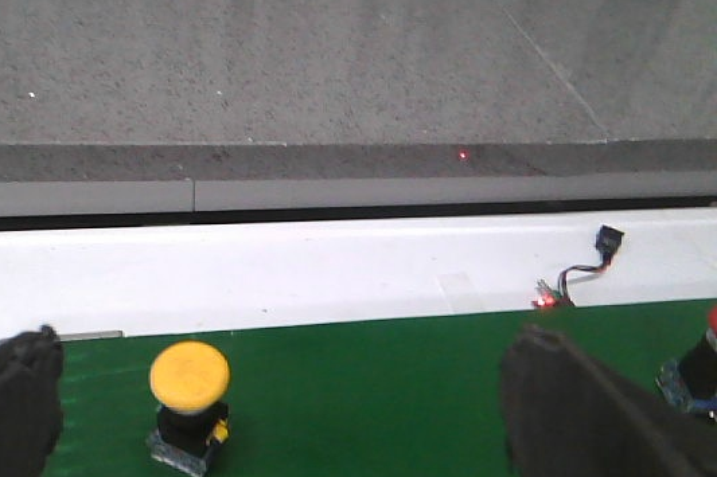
> Planning a pinch grasp on the yellow button: how wide is it in millimetres? Digits only.
35
> From the camera's point of view, which is nearer: the yellow button or the green conveyor belt?
yellow button
